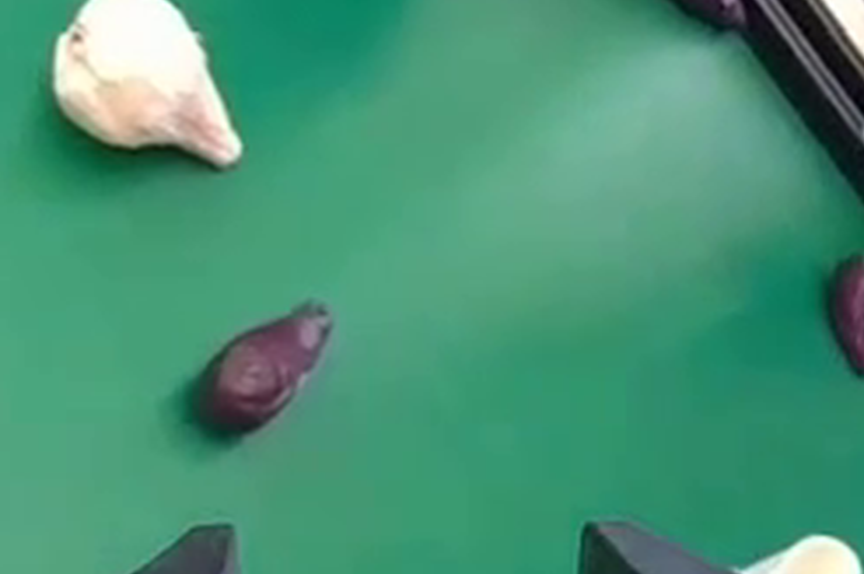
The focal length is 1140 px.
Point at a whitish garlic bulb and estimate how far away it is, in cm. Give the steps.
Pixel: (138, 96)
Endpoints: (67, 115), (204, 61)
Apparent size = √((204 − 67)² + (115 − 61)²) = 147 px
Real size ≈ 4.3 cm
Depth = focal length × real size ÷ apparent size = 1140 × 4.3 ÷ 147 = 33.3 cm
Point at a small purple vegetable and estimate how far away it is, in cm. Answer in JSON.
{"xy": [264, 365], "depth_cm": 31.4}
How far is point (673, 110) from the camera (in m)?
0.526
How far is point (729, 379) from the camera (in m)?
0.467
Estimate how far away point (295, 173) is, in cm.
37.9
